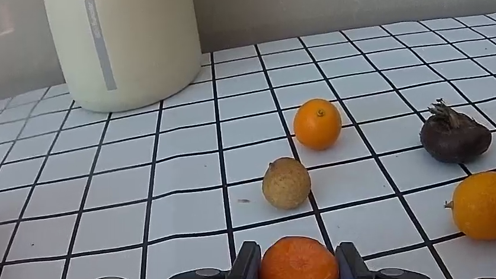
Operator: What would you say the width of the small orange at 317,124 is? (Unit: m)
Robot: 0.030
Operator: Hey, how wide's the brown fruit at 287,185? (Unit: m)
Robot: 0.026
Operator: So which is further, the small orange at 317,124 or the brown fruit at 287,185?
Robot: small orange
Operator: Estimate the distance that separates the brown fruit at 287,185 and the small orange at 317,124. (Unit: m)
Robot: 0.055
